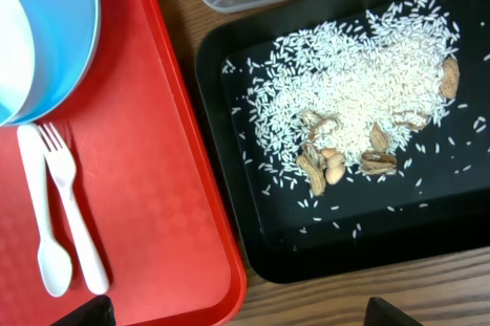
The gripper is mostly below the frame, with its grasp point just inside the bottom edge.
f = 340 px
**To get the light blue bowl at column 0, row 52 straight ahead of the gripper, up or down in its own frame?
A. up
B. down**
A.

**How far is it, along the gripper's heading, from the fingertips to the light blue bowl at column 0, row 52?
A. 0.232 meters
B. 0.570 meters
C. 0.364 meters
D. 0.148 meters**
A.

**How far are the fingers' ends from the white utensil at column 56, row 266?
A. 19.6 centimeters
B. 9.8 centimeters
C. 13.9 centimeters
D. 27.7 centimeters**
D.

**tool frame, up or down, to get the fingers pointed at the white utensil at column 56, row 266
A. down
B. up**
A.

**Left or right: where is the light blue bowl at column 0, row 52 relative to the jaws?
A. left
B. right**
A.

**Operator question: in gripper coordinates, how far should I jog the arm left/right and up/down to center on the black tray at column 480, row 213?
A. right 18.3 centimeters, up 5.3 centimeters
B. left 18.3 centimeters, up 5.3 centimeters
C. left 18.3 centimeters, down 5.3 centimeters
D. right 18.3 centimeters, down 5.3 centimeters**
D.

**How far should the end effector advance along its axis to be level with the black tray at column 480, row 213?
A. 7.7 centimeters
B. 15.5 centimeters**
B.

